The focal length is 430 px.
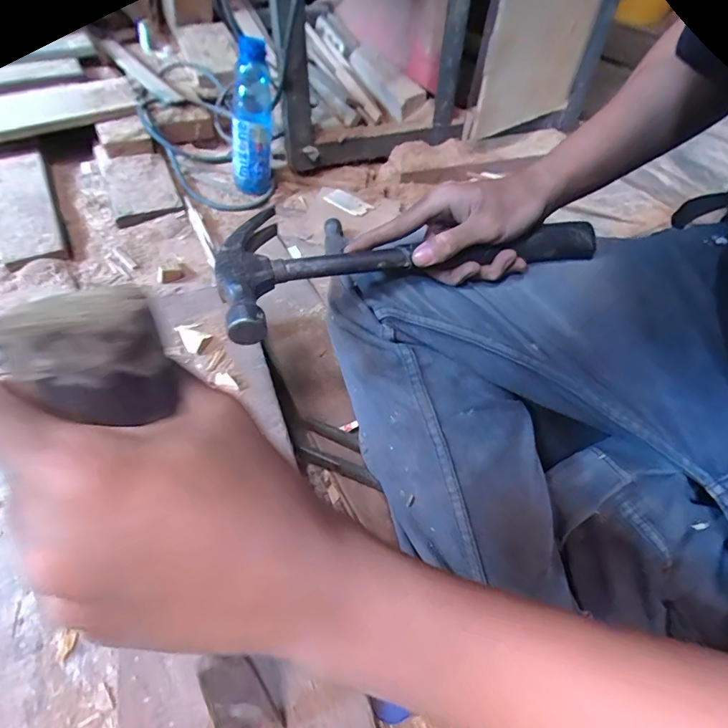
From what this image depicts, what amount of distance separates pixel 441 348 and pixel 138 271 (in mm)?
468

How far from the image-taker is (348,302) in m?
0.38

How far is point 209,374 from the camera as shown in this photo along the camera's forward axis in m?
0.41

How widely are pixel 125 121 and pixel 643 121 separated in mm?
756

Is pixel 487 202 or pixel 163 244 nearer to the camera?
pixel 487 202

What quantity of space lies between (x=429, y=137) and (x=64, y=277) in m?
0.64

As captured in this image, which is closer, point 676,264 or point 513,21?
point 676,264

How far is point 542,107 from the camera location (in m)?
0.83

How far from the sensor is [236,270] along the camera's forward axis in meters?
0.32

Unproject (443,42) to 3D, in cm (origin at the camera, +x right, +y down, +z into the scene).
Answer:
(13.0, -52.2, 69.5)

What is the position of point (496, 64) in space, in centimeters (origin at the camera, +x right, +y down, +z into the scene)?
(20.5, -46.5, 66.3)

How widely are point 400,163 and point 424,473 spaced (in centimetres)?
60.6

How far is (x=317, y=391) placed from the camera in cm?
50.3

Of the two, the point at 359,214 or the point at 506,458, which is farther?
the point at 359,214

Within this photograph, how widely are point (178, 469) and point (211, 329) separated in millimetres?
341

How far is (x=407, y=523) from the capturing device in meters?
0.35

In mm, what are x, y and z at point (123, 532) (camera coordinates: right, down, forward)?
(-66, 46, 117)

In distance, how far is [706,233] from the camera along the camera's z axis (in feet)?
1.25

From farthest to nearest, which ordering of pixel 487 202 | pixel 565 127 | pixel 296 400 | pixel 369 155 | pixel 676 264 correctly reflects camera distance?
pixel 565 127
pixel 369 155
pixel 296 400
pixel 676 264
pixel 487 202

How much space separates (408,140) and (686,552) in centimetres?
72.3

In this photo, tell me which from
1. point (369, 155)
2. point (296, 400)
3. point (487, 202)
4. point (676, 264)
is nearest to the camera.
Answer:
point (487, 202)

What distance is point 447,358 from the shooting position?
0.36 meters

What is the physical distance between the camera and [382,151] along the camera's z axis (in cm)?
76.8
